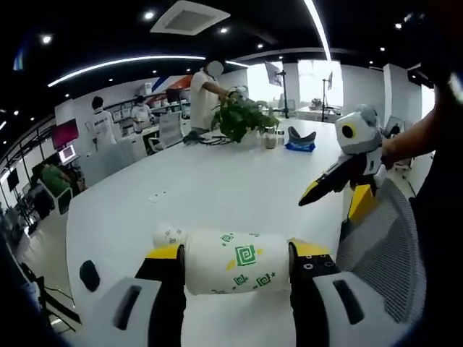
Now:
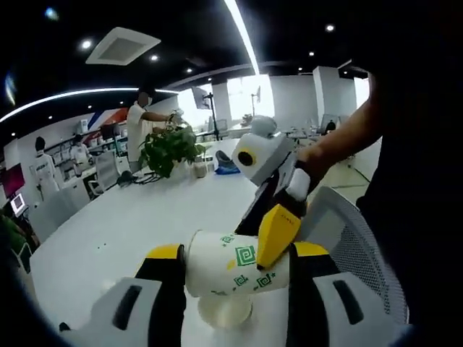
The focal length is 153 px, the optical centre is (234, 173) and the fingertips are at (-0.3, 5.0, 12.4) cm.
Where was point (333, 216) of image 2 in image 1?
[389, 206]
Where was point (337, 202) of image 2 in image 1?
[395, 194]
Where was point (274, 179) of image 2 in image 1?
[358, 159]
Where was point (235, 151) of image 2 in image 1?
[340, 123]
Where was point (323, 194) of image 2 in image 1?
[386, 185]
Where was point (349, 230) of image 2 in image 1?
[399, 221]
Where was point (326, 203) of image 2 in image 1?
[386, 193]
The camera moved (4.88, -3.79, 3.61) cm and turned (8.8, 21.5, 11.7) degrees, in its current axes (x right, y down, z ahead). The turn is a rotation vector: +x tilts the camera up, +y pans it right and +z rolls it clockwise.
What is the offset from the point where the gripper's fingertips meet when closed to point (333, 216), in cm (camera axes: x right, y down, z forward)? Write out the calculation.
In image 1: (389, 206)
Lens distortion: too large to triangulate
Estimated depth ≈ 25.5 cm
Right of the camera ≈ 20.1 cm
Down from the camera ≈ 8.7 cm
From the fingertips = (right, down, depth) − fingertips = (20.1, 8.7, 25.5) − (-0.3, 5.0, 12.4) = (20.4, 3.7, 13.1) cm
Between the fingers? no
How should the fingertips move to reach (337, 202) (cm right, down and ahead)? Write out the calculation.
In image 1: (395, 194)
Lens distortion: too large to triangulate
Estimated depth ≈ 24.6 cm
Right of the camera ≈ 20.0 cm
Down from the camera ≈ 5.5 cm
From the fingertips = (right, down, depth) − fingertips = (20.0, 5.5, 24.6) − (-0.3, 5.0, 12.4) = (20.3, 0.5, 12.2) cm
Between the fingers? no
